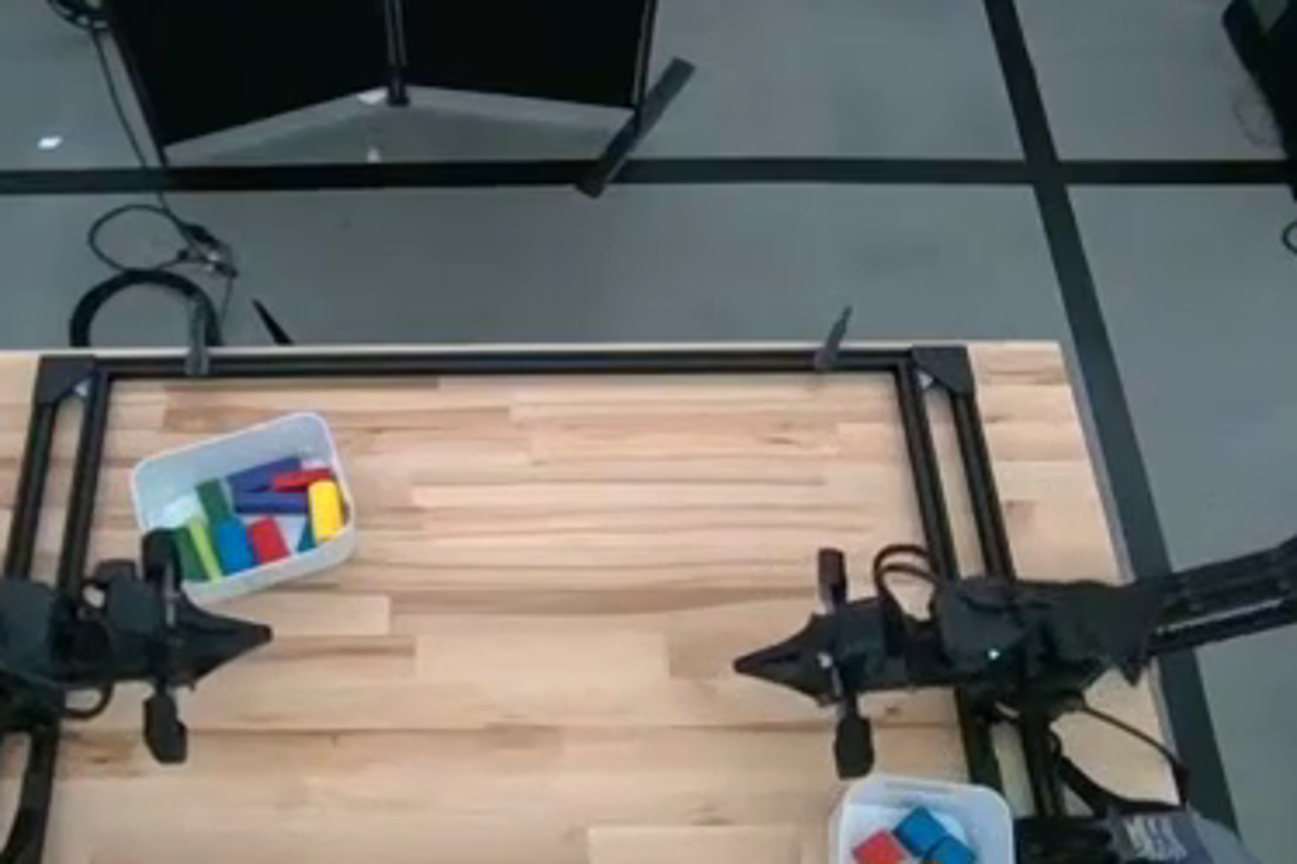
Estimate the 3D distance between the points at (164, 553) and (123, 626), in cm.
10.2
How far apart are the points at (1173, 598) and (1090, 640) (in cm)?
6.7
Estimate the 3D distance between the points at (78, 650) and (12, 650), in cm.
7.5
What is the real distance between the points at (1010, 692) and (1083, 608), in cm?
10.3
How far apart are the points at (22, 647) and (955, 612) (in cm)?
67.5
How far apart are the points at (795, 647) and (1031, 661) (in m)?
0.176
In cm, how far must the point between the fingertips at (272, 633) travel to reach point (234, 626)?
3.2
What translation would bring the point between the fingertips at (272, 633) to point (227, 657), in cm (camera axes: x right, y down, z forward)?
-3.6, 1.9, -0.6
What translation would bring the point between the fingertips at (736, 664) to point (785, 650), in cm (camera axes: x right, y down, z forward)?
3.6, -1.4, -1.8
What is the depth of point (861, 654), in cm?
83.4
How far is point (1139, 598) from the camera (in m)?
0.843
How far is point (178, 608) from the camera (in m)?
0.899
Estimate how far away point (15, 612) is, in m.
0.792
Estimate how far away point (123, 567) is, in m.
0.841
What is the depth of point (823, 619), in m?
0.909
